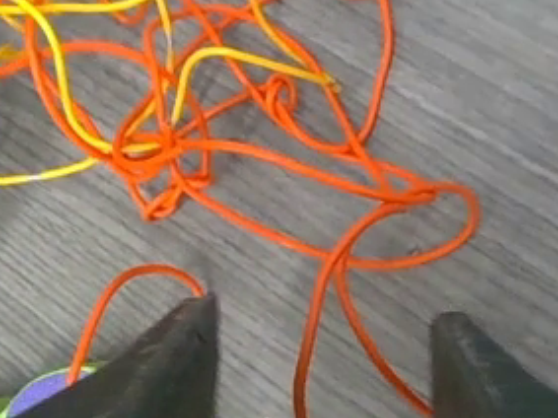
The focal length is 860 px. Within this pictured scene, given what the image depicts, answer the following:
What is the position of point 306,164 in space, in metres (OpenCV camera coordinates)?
(0.007, -0.010, 0.197)

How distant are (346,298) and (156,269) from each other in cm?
4.7

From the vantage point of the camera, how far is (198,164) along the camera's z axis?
20.7 cm

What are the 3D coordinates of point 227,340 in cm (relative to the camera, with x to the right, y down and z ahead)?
(-1.2, 3.1, 20.0)

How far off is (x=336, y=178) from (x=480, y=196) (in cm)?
3.3

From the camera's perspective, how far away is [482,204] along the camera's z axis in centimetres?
18.3

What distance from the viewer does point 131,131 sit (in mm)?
208

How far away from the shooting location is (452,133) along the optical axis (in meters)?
0.187

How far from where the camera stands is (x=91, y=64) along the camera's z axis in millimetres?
219

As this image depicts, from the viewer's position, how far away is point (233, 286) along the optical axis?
20.1 cm

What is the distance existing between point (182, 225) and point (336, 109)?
0.152ft

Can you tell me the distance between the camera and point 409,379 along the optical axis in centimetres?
18.5

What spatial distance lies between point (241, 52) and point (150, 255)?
0.053 meters

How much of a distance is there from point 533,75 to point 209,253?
8.4cm

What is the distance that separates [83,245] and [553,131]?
0.379 feet

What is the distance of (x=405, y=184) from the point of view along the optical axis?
189 mm

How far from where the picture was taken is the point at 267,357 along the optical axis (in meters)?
0.197

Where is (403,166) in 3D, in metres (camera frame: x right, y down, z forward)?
(0.028, -0.009, 0.190)
